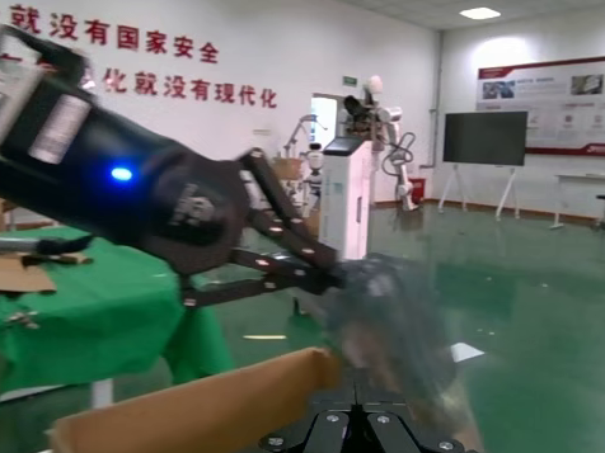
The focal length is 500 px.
Can you tell if the surface at <435, 174> is closer to the camera than the blurred bag at <392, 329>? True or false?

False

Can you tell if the surface at <315, 448> is closer to the camera than the surface at <502, 20>? True or false?

True

Can you tell if the surface at <586, 237> is closer to the camera than the surface at <539, 348>? True or false?

False

Can you tell if the surface at <548, 302> is closer to the camera than the surface at <436, 174>? True or false?

True

Length of the straight line joining the surface at <436, 174> and the blurred bag at <392, 329>?

7.88 meters

